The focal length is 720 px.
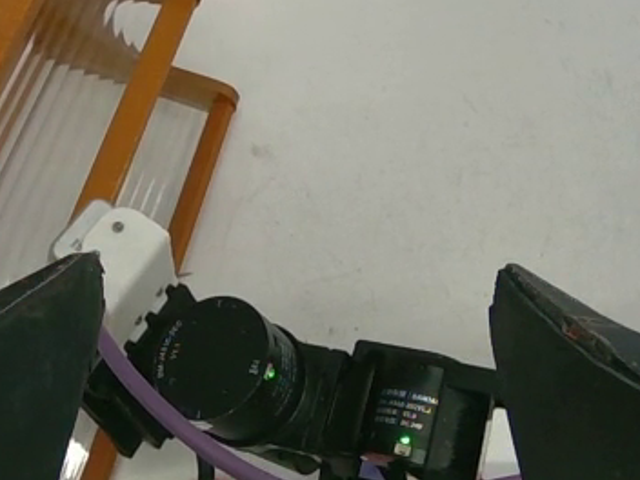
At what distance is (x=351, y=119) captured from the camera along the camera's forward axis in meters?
0.670

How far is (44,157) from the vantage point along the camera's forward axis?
591 mm

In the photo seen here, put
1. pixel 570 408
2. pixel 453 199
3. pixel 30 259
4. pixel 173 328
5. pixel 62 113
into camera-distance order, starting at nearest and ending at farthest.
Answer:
pixel 570 408, pixel 173 328, pixel 30 259, pixel 62 113, pixel 453 199

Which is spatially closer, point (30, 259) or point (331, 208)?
point (30, 259)

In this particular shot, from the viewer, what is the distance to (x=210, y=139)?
0.621 m

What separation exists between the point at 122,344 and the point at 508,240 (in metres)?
0.403

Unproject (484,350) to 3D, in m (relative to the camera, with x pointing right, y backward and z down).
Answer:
(0.141, -0.620, 0.094)

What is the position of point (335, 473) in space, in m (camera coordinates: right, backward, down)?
(0.008, -0.355, 0.113)

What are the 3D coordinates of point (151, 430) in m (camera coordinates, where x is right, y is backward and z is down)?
(-0.100, -0.430, 0.112)

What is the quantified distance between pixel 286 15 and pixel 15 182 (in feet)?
0.986

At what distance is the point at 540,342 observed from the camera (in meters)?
0.116

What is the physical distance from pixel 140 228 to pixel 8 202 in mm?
253

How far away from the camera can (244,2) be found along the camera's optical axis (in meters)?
0.689

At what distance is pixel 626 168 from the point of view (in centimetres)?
71.7

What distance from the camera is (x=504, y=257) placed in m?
0.654

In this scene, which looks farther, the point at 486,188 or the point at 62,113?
the point at 486,188

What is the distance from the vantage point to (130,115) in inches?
17.98

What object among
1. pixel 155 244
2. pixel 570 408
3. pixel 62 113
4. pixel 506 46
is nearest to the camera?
pixel 570 408

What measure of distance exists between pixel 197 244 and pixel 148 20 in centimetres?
18.4

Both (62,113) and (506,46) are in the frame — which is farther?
(506,46)

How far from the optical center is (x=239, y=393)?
315 mm

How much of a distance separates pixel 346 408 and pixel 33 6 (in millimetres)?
245

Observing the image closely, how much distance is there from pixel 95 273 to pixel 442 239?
0.521 m
